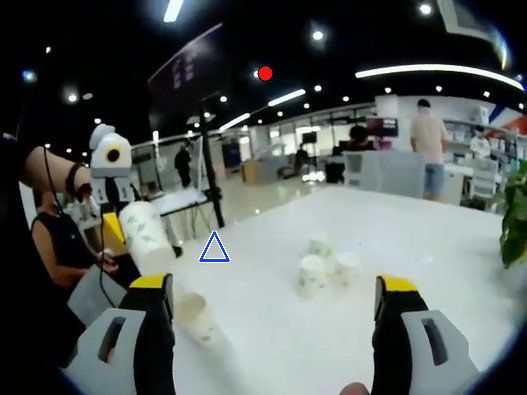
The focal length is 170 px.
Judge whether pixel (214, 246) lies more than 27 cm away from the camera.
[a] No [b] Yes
b
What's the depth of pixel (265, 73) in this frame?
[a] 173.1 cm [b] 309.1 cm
b
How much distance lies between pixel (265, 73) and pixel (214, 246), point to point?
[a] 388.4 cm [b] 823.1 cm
a
